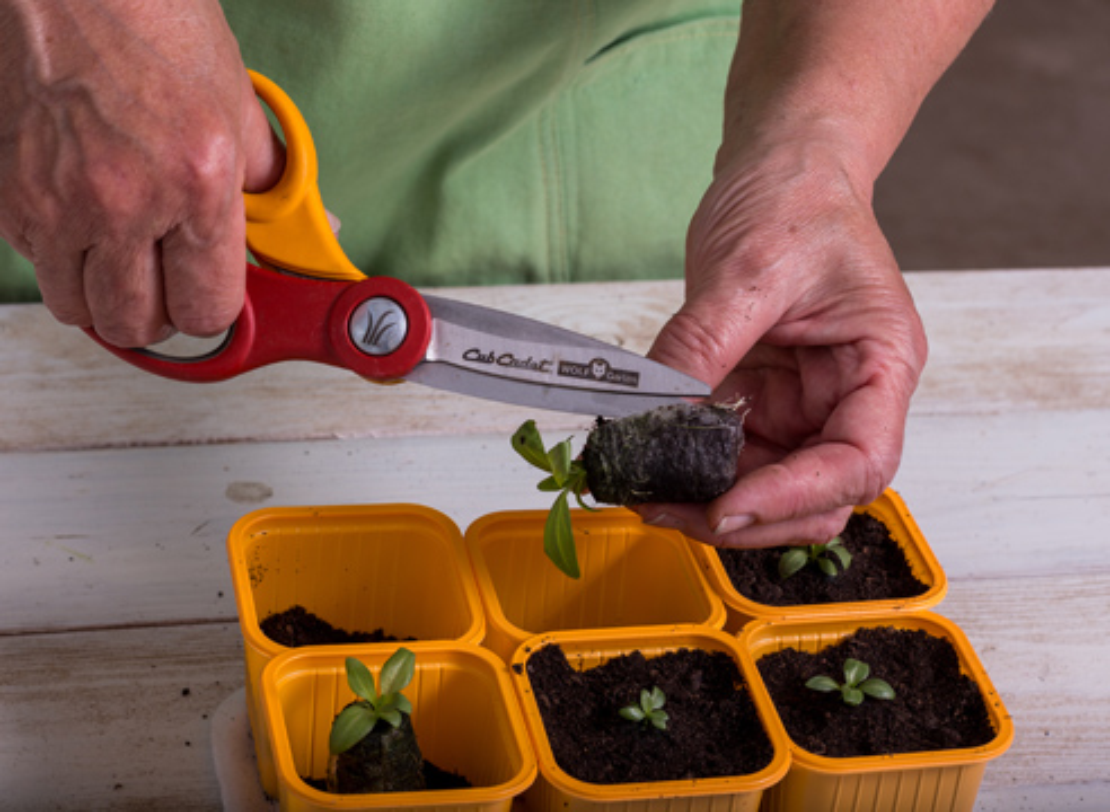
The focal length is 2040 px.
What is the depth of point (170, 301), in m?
0.606
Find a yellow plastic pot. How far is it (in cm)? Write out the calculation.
Location: (348, 580)
Endpoints: (238, 603), (468, 560)
Apparent span = √((468 - 238)² + (603 - 560)²) = 234 px
Physical span ≈ 7.6 cm
Distance = focal length · physical span / apparent span = 2040 · 7.6 / 234 = 66.3 cm
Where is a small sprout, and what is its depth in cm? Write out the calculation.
Location: (560, 486)
Endpoints: (533, 420), (574, 576)
Apparent span = √((574 - 533)² + (576 - 420)²) = 161 px
Physical span ≈ 5.0 cm
Distance = focal length · physical span / apparent span = 2040 · 5.0 / 161 = 63.4 cm
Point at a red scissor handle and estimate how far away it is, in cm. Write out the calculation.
Location: (303, 328)
Endpoints: (109, 350), (429, 314)
Apparent span = √((429 - 109)² + (350 - 314)²) = 322 px
Physical span ≈ 9.8 cm
Distance = focal length · physical span / apparent span = 2040 · 9.8 / 322 = 62.1 cm
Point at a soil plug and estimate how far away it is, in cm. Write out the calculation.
Location: (637, 465)
Endpoints: (542, 490), (743, 431)
Apparent span = √((743 - 542)² + (490 - 431)²) = 209 px
Physical span ≈ 6.4 cm
Distance = focal length · physical span / apparent span = 2040 · 6.4 / 209 = 62.5 cm
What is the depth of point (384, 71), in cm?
78.4
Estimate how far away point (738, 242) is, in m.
0.661
